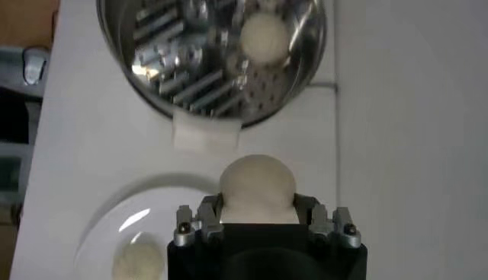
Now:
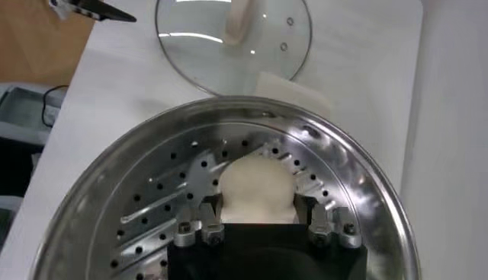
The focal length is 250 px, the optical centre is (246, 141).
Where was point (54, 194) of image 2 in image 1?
[75, 71]
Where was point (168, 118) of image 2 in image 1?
out of view
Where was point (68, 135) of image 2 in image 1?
[76, 29]
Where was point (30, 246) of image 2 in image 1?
[66, 107]
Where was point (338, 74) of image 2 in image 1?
out of view
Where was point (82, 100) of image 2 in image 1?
[82, 3]
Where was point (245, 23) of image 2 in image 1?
out of view
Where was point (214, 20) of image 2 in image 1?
out of view
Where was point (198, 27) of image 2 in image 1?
out of view
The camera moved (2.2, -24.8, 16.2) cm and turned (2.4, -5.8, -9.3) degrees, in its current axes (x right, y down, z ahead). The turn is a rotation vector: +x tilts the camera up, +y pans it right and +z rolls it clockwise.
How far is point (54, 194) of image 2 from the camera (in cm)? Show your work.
In image 1: (75, 71)
Lens distortion: small
With the camera's turn undone = (75, 71) rotated by (-2.4, 5.8, 9.3) degrees = (123, 63)
Parallax in y = 63 - 194 = -131 px
Pixels from centre = 63 - 141 = -78 px
Depth = (focal length * move down - pixels from centre * move ahead) / parallax = (250 * (-24.8) - (-78) * 16.2) / (-131) = (-6200 - (-1263.6)) / (-131) = -4936.4 / (-131) = 37.7 cm
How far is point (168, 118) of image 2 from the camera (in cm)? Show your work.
In image 1: out of view, so can't triangulate
Depth by eye ≈ 25.5 cm
